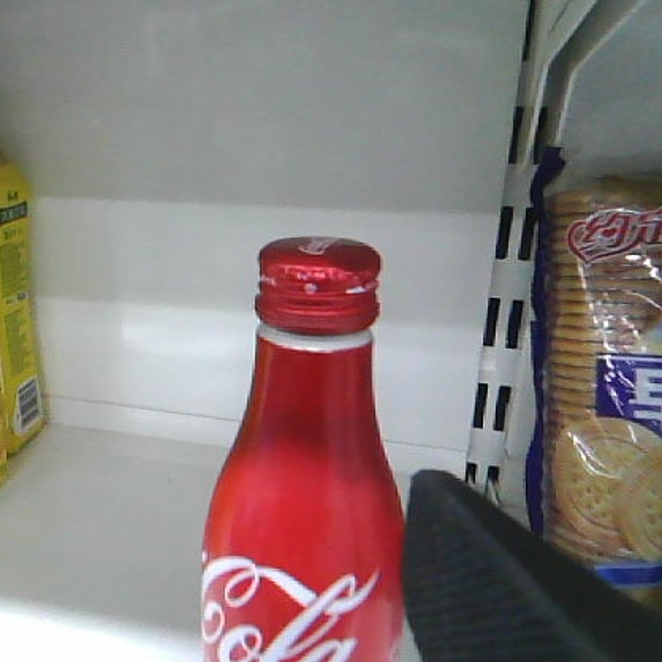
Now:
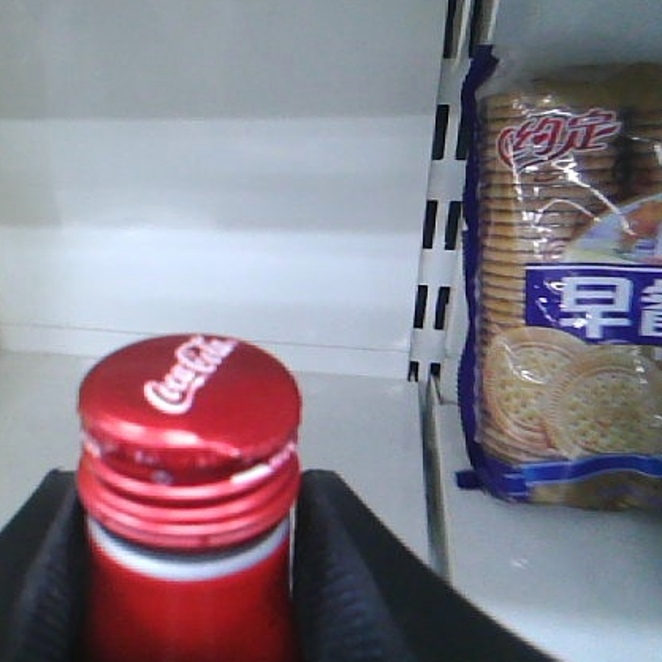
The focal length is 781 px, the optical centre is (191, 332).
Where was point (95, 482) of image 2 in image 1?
moved
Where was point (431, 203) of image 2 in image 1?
[494, 301]
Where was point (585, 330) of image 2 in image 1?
[659, 424]
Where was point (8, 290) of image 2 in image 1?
[67, 364]
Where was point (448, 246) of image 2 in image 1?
[510, 344]
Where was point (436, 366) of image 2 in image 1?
[494, 469]
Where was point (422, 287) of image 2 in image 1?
[482, 385]
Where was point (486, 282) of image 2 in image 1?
[555, 373]
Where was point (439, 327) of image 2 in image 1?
[499, 427]
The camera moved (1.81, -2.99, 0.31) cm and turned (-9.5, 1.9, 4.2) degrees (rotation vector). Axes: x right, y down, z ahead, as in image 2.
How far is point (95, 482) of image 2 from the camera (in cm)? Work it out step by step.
Same point in image 1: it moved, so can't triangulate
Depth by eye ≈ 9.2 cm
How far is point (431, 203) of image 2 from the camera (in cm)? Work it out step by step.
Same point in image 1: (494, 301)
Lens distortion: small
Without the rotation = (494, 301) rotated by (9.5, -1.9, -4.2) degrees = (463, 149)
Shift in y = 149 - 203 = -54 px
Pixels from centre = 149 - 332 = -183 px
Depth = (focal length × move down - pixels from centre × move ahead) / shift = (781 × (-2.99) - (-183) × 0.31) / (-54) = (-2335.19 - (-56.73)) / (-54) = -2278.46 / (-54) = 42.2 cm
